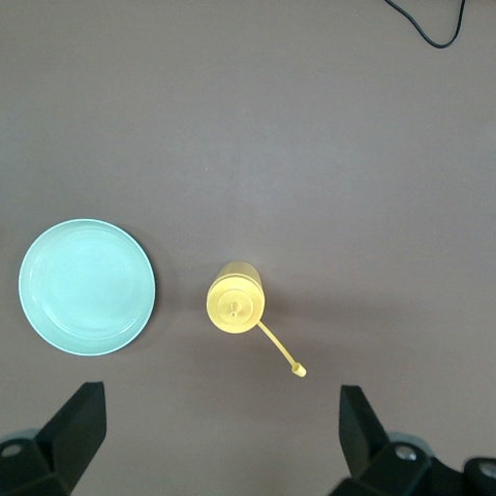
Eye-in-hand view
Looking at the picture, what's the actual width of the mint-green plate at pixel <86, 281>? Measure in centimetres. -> Around 19.6 cm, I'd say.
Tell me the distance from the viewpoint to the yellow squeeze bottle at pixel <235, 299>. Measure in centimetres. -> That's 42.0 cm.
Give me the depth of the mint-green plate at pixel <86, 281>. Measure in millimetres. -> The mint-green plate at pixel <86, 281> sits about 589 mm away.
